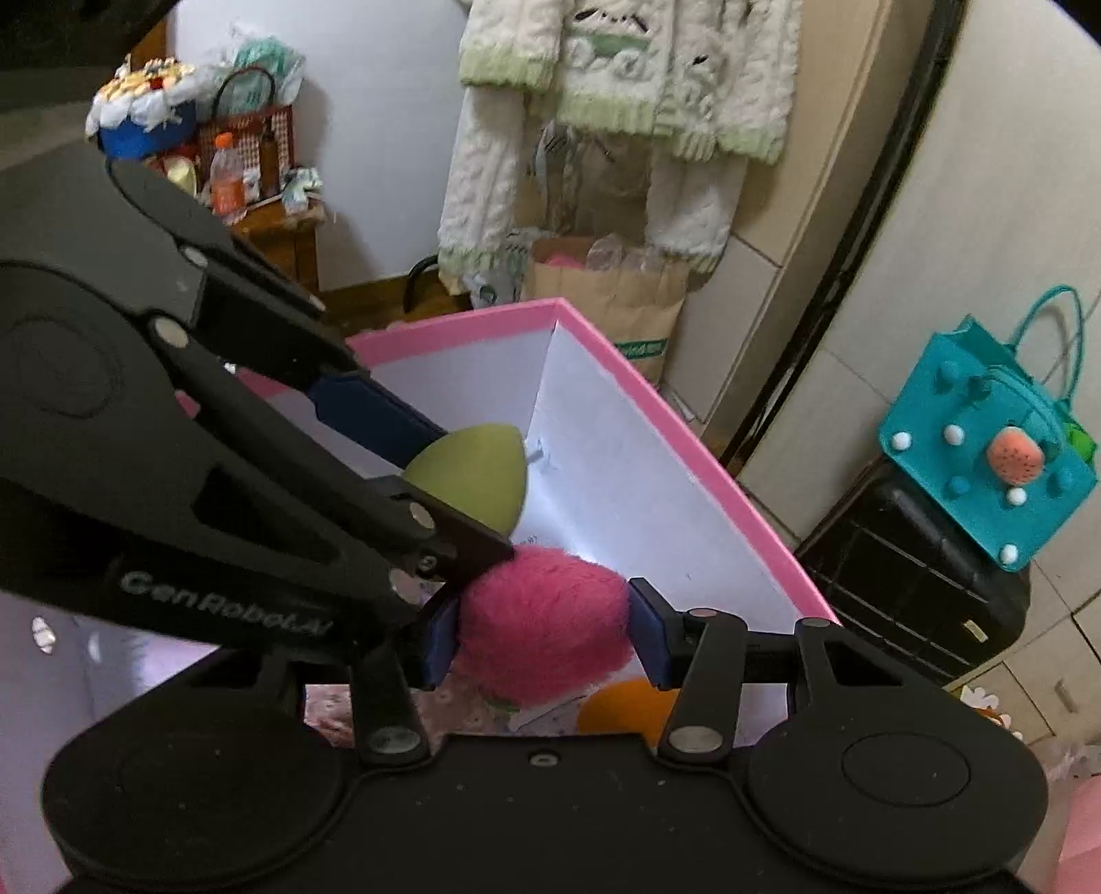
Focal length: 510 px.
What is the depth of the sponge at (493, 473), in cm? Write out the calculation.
Real span ≈ 3.0 cm
Edge pixels: (437, 440), (526, 492)
Apparent span = √((526 − 437)² + (492 − 440)²) = 103 px
Depth = focal length × real span / apparent span = 510 × 3.0 / 103 = 14.9 cm
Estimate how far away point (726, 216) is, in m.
0.869
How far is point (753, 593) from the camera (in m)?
0.168
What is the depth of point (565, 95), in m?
0.557
